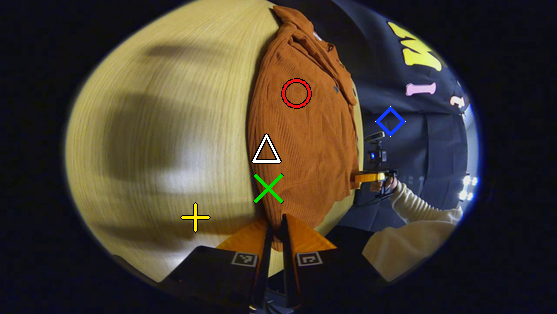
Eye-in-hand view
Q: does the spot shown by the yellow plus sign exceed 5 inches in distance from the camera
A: no
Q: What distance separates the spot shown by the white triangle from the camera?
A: ~4.8 inches
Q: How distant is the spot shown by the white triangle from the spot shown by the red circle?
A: ~4.1 inches
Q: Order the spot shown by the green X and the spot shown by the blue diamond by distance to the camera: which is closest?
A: the spot shown by the green X
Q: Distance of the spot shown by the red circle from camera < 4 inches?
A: no
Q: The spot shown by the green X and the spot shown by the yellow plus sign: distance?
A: ~2.8 inches
